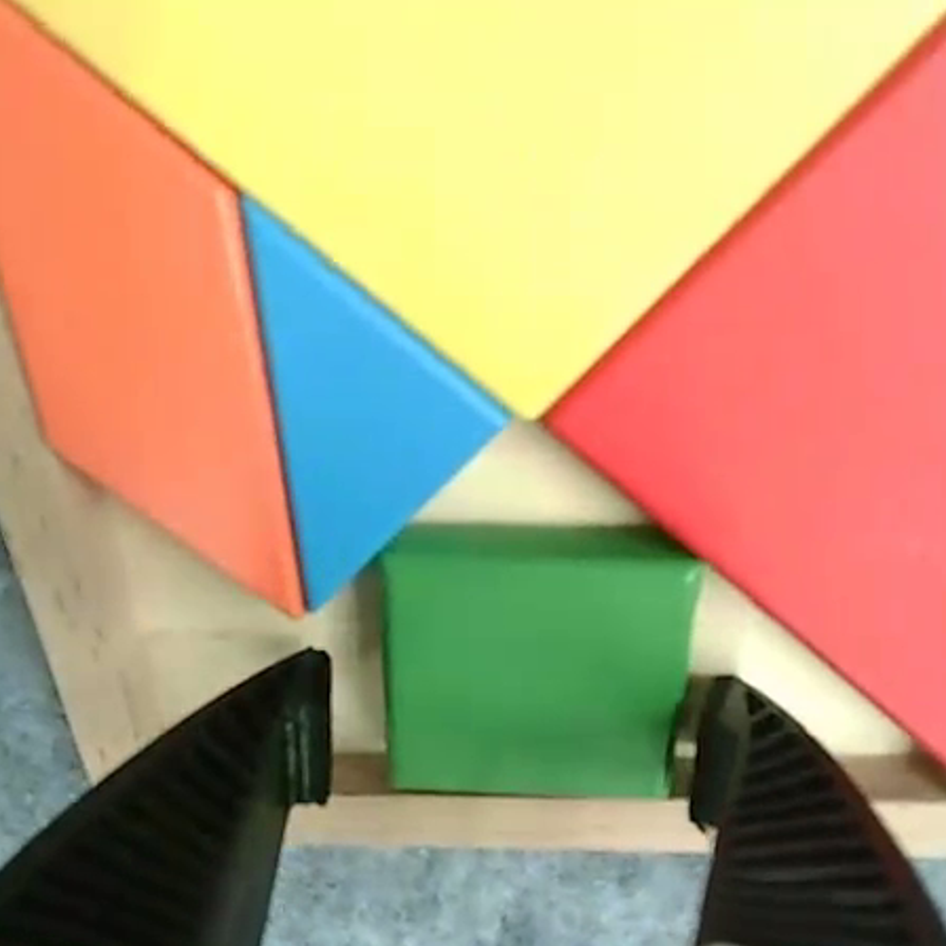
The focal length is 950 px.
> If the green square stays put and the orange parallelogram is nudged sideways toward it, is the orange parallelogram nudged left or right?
Right.
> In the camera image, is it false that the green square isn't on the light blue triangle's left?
No.
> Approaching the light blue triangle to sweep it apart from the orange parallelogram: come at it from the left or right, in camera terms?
Left.
